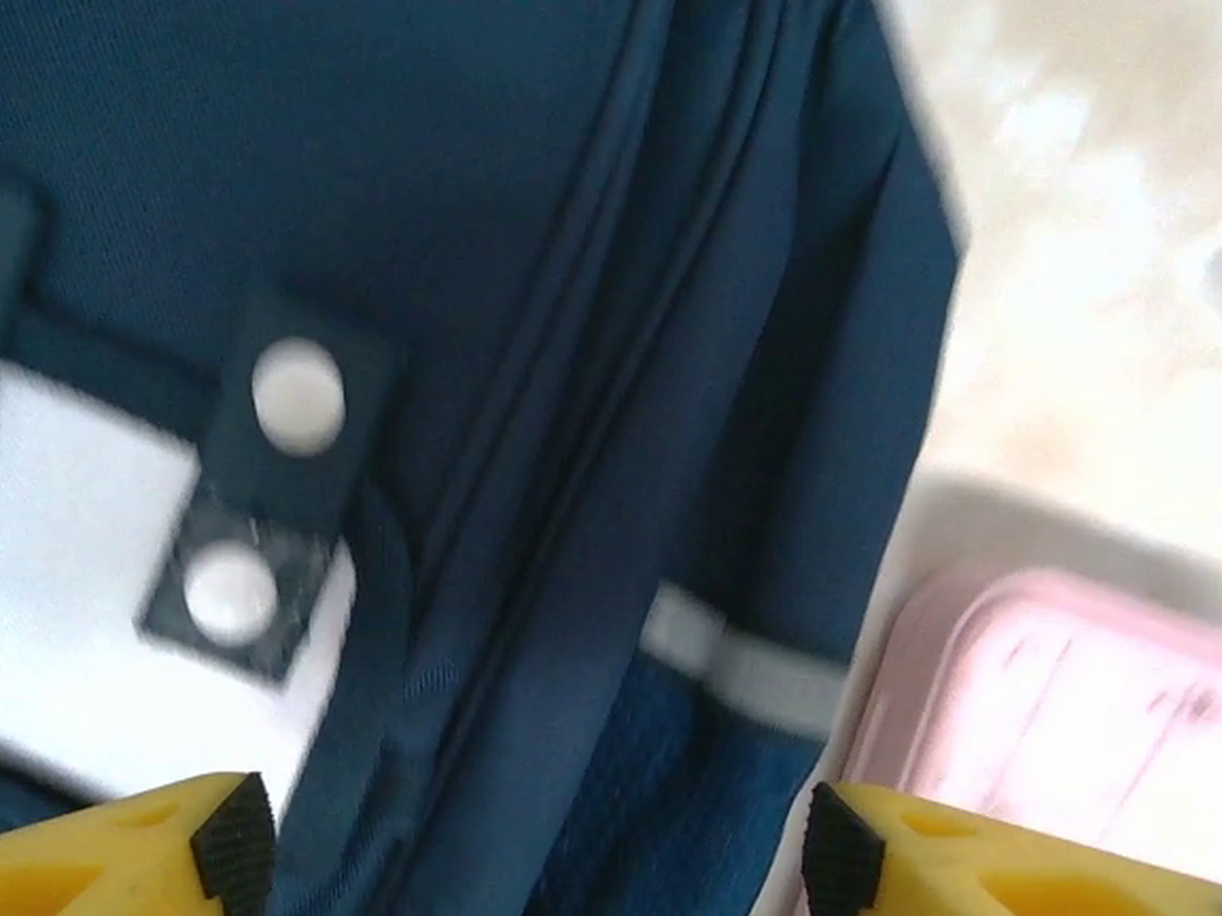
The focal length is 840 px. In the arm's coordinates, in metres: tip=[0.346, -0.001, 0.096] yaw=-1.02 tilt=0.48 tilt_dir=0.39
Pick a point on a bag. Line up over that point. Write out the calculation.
Bag: pixel (385, 338)
Where the gripper would land: (518, 733)
Error right in the image ≈ -0.021 m
Error up in the image ≈ 0.062 m
Image right, in the arm's axes = (cos(yaw), sin(yaw)) = (cos(-1.02), sin(-1.02)) = (0.523, -0.852)
Image up, in the arm's axes = (-sin(yaw), cos(yaw)) = (0.852, 0.523)
Move = error right × image right + error up × image up = -0.021 × (0.523, -0.852) + 0.062 × (0.852, 0.523) = (0.042, 0.050) m
New position = tip + move = (0.346, -0.001) + (0.042, 0.050) = (0.388, 0.049) m
Length of the move = √(0.042² + 0.050²) = 0.065 m
Lined up before the move (within 0.02 m)? 0.065 ≥ 0.02, so no
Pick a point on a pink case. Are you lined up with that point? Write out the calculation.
Pink case: pixel (1044, 700)
Where the gripper would land: (518, 733)
Error right in the image ≈ 0.112 m
Error up in the image ≈ -0.002 m
Image right, in the arm's axes = (cos(yaw), sin(yaw)) = (cos(-1.02), sin(-1.02)) = (0.523, -0.852)
Image up, in the arm's axes = (-sin(yaw), cos(yaw)) = (0.852, 0.523)
Move = error right × image right + error up × image up = 0.112 × (0.523, -0.852) + (-0.002) × (0.852, 0.523) = (0.057, -0.096) m
New position = tip + move = (0.346, -0.001) + (0.057, -0.096) = (0.403, -0.097) m
Length of the move = √(0.057² + (-0.096)²) = 0.112 m
Lined up (within 0.02 m)? 0.112 ≥ 0.02, so no
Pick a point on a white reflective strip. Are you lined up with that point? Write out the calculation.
White reflective strip: pixel (7, 647)
Where the gripper would land: (518, 733)
Error right in the image ≈ -0.080 m
Error up in the image ≈ 0.014 m
Image right, in the arm's axes = (cos(yaw), sin(yaw)) = (cos(-1.02), sin(-1.02)) = (0.523, -0.852)
Image up, in the arm's axes = (-sin(yaw), cos(yaw)) = (0.852, 0.523)
Move = error right × image right + error up × image up = -0.080 × (0.523, -0.852) + 0.014 × (0.852, 0.523) = (-0.030, 0.075) m
New position = tip + move = (0.346, -0.001) + (-0.030, 0.075) = (0.316, 0.074) m
Length of the move = √((-0.030)² + 0.075²) = 0.081 m
Lined up (within 0.02 m)? 0.081 ≥ 0.02, so no
